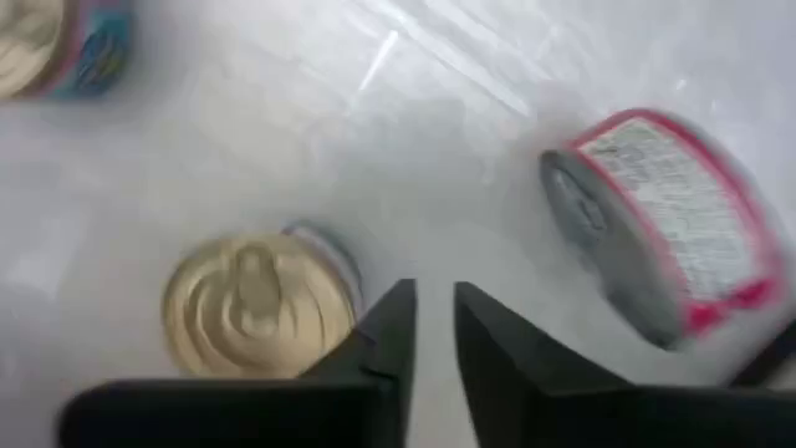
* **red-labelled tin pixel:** (658, 224)
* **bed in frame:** N
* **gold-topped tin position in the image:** (255, 305)
